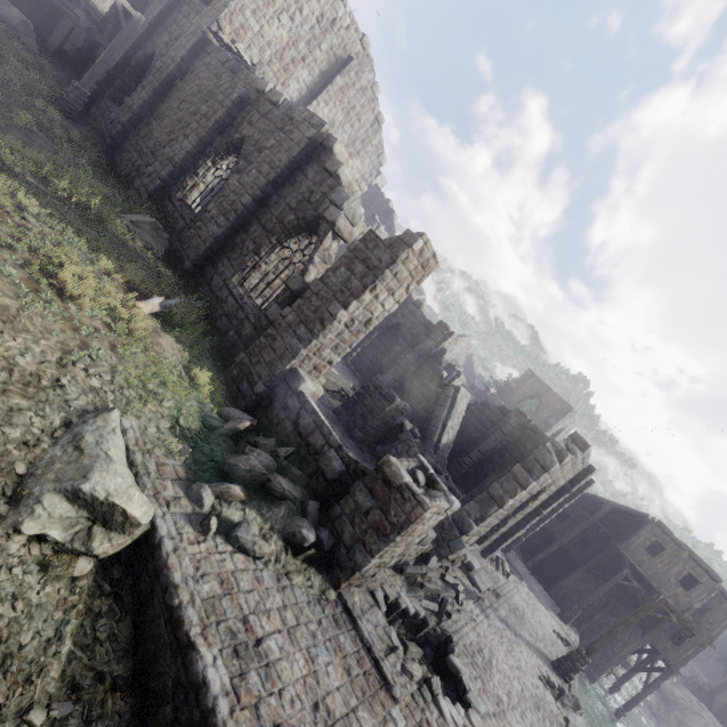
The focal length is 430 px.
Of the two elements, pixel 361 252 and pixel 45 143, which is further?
pixel 45 143

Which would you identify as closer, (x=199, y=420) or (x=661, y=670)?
(x=199, y=420)

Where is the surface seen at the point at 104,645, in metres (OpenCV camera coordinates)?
(-2.95, 3.22, 4.70)

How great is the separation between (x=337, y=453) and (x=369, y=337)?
18561mm

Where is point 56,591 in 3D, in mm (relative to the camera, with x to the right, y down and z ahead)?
(-3343, 2499, 4531)

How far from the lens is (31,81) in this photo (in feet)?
52.0

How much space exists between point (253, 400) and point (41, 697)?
6.73m

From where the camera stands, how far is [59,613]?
4.44 metres

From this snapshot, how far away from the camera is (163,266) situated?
12271mm

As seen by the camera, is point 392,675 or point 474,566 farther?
point 474,566

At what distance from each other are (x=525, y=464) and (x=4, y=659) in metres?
13.2

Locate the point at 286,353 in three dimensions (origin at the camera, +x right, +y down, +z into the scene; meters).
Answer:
(-1.83, -0.21, 10.26)

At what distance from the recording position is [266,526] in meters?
7.22

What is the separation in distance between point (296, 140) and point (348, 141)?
13.3 m

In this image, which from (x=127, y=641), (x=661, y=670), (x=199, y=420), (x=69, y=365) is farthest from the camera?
(x=661, y=670)

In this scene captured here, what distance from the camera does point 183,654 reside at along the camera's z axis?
4.66m

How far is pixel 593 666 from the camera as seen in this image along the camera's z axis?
88.5ft

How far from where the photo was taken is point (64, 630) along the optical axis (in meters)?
4.43

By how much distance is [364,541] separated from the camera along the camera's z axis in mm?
7822

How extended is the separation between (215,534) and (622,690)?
42.5 metres

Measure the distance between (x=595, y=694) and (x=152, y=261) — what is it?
33.4 meters

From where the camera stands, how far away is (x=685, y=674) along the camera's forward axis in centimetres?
6040

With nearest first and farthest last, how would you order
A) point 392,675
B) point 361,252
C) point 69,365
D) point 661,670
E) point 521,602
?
point 69,365, point 392,675, point 361,252, point 521,602, point 661,670
